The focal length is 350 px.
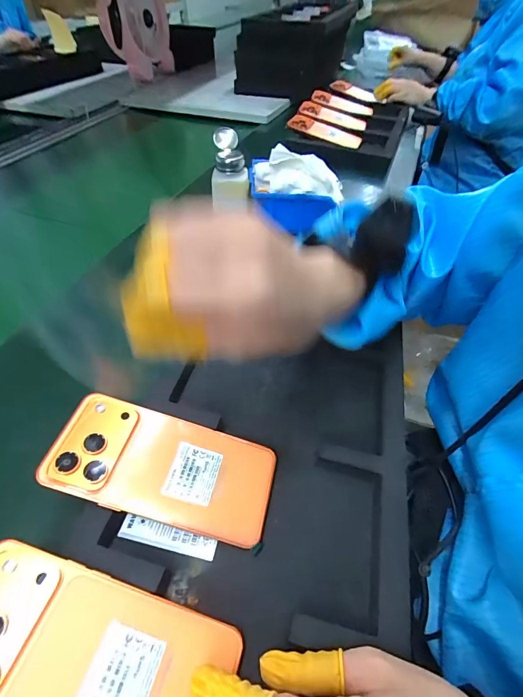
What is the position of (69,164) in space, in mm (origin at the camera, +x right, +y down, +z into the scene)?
(-665, -637, 1200)

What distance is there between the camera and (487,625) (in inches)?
9.11

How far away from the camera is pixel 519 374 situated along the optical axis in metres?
0.25

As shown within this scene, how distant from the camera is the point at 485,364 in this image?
0.28 meters

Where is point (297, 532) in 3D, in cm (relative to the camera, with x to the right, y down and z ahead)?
(2.7, 13.7, 25.8)

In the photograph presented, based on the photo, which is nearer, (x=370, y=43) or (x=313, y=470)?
(x=313, y=470)

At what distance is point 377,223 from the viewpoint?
0.21 meters

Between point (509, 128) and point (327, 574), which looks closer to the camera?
point (327, 574)

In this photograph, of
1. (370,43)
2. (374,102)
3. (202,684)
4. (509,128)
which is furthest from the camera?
(370,43)

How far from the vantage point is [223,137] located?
0.46 m

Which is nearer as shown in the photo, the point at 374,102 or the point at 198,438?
the point at 198,438

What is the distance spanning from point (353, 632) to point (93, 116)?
1.12 m

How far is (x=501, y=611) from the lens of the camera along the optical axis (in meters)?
0.23

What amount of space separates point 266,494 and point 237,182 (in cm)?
40.2

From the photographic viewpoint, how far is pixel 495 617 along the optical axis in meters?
0.23

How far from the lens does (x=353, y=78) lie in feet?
3.75

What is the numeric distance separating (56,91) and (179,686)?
1.11 metres

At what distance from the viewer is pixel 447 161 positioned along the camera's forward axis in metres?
0.93

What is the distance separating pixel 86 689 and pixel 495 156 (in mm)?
1118

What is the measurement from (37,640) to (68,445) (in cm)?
11.0

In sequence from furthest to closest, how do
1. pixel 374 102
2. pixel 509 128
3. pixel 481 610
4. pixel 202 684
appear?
pixel 374 102 > pixel 509 128 > pixel 481 610 > pixel 202 684

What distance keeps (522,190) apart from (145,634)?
0.38 m

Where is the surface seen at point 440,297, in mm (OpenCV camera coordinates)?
(168, -48, 325)
